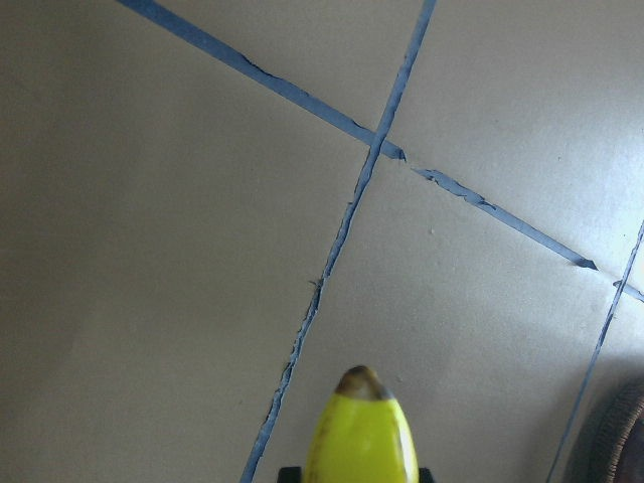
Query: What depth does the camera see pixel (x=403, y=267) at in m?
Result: 0.371
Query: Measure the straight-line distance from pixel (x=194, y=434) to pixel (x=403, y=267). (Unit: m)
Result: 0.193
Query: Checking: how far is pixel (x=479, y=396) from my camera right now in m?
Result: 0.451
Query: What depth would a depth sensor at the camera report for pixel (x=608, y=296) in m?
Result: 0.538
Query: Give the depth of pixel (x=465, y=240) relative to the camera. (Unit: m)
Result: 0.401
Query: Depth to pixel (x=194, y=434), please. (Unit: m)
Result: 0.306
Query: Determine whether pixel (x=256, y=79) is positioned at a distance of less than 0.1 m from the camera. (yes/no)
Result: no
